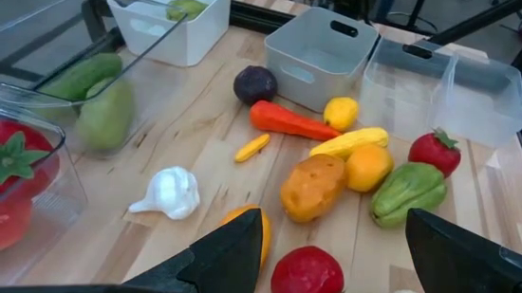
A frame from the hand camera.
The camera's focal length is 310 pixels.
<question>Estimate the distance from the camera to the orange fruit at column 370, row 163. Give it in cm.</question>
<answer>38.4cm</answer>
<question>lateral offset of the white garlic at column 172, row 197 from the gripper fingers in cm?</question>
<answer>Left 14.6cm</answer>
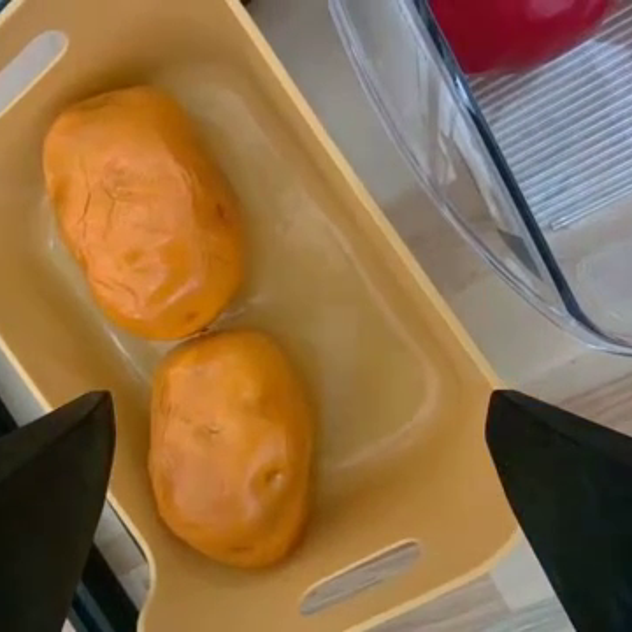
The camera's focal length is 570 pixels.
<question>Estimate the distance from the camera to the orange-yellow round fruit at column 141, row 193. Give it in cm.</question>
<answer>18.1cm</answer>
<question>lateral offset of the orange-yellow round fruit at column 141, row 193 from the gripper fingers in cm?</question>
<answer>Left 4.5cm</answer>
